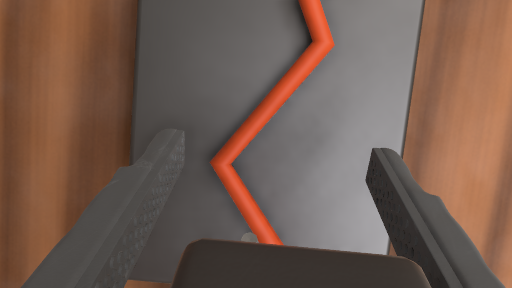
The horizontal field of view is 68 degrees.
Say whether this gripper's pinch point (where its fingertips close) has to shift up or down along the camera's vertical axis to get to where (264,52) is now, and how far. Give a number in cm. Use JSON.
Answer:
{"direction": "up", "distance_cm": 5.6}

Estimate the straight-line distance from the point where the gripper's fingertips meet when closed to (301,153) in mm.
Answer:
54

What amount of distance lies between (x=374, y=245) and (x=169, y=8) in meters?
0.180

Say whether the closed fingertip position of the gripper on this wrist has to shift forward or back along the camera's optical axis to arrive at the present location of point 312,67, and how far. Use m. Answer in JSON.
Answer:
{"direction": "forward", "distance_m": 0.033}

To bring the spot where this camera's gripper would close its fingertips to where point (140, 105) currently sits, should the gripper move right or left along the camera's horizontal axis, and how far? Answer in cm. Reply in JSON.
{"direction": "left", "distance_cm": 7.5}

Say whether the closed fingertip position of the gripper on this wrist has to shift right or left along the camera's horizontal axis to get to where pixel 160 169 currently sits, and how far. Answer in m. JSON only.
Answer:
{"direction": "left", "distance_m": 0.042}

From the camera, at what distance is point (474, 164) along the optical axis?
23.3 cm

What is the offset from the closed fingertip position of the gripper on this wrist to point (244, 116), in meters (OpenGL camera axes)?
(-0.016, 0.021, -0.049)

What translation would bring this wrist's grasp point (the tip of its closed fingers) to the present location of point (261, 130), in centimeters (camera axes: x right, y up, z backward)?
(-0.6, 1.3, -5.0)

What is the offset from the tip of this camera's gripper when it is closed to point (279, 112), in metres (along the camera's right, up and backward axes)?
(0.004, 0.023, -0.048)

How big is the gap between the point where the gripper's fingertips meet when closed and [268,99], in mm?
46

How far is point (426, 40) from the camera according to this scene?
8.82 inches

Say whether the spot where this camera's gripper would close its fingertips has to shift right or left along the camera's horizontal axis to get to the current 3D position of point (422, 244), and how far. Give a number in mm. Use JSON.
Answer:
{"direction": "right", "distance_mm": 38}

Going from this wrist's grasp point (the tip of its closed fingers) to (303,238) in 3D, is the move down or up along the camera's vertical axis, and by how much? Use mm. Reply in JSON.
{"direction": "down", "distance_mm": 51}

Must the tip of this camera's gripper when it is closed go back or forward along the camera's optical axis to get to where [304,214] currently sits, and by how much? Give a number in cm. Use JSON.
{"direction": "forward", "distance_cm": 5.6}

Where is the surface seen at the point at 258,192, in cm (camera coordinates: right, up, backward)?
(0.1, -2.8, -22.3)

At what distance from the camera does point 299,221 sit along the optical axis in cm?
22.4

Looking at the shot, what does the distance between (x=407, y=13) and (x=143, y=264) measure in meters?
0.210

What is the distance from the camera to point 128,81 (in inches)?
9.06
